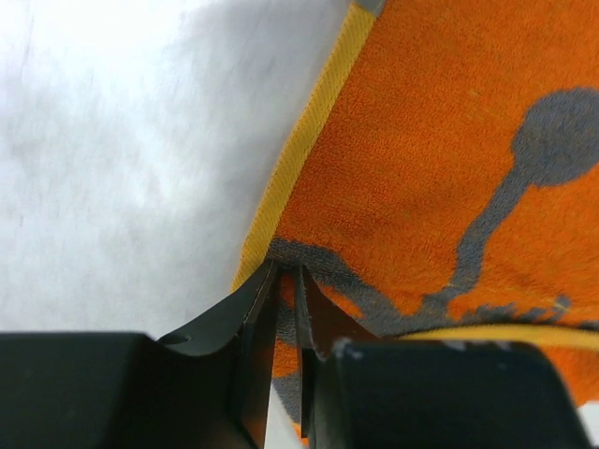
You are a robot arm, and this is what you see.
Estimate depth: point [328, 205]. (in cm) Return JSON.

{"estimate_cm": 13.5}

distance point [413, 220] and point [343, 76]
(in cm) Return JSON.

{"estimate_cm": 6.0}

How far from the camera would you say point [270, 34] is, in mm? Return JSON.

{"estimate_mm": 112}

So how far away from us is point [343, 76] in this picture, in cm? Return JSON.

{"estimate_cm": 11.8}

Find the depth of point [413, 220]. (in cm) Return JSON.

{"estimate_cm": 14.2}

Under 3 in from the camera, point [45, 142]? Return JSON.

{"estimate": false}

